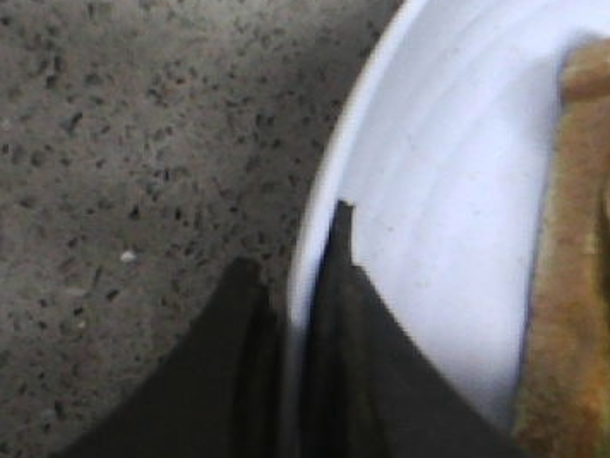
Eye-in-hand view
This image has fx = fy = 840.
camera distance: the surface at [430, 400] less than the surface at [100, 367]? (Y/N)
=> Y
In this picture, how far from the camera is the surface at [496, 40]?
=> 16.7 cm
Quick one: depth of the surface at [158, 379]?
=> 8.5 cm
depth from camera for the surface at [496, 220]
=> 17.1 cm
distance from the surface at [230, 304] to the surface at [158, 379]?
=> 2.1 cm
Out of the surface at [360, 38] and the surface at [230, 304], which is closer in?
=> the surface at [230, 304]
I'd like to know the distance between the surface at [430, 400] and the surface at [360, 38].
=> 10.2 cm
